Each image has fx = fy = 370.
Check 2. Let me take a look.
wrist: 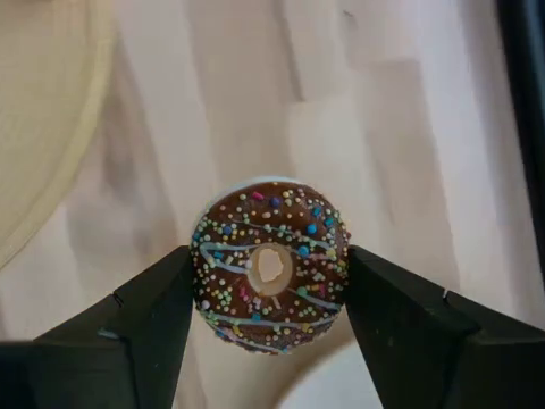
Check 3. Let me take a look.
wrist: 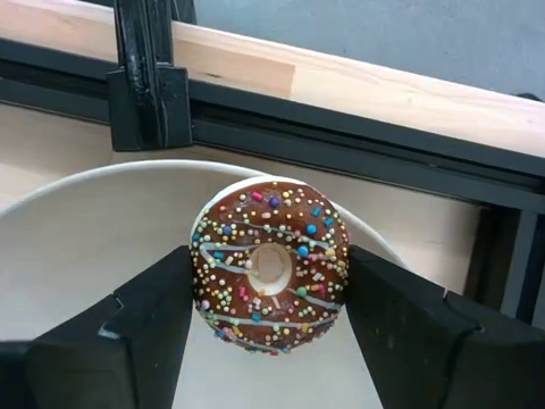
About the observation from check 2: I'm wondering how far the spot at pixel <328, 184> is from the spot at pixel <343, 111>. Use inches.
1.7 inches
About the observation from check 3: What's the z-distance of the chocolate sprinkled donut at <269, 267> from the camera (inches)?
4.0 inches
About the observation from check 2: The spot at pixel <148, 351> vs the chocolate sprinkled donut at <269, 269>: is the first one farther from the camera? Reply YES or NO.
NO
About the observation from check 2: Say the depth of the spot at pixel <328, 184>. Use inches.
8.6 inches
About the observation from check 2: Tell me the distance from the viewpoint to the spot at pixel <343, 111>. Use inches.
8.6 inches
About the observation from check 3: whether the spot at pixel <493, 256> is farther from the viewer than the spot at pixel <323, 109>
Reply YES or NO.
YES
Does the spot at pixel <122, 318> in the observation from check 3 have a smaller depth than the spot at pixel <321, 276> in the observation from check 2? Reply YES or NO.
YES
